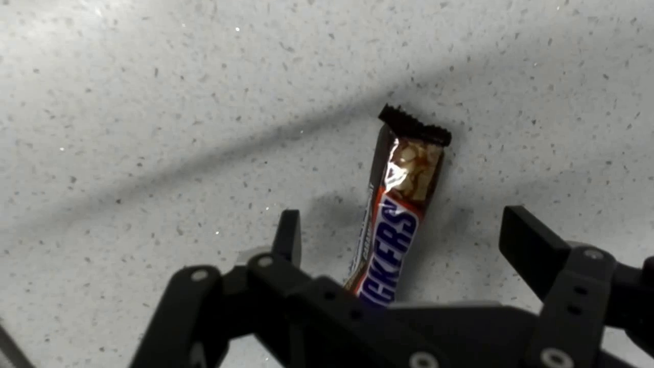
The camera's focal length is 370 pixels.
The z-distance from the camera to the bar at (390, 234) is 0.17m.
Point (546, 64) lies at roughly 0.18m from the camera.
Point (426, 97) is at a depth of 0.18m.
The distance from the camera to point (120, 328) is 0.20m.
